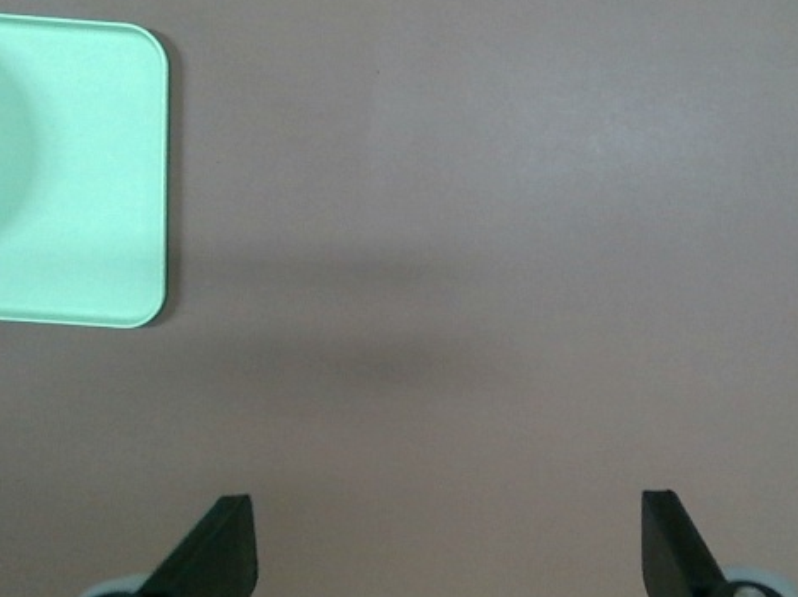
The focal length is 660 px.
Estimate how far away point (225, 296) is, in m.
0.59
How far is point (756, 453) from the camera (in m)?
0.62
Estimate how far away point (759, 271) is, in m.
0.60
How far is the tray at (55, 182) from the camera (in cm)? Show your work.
True size ≈ 26.6 cm
Opposite edges: (56, 19), (56, 322)
Apparent size = 322 - 19 = 303 px
Distance = focal length × true size / apparent size = 660 × 26.6 / 303 = 57.9 cm
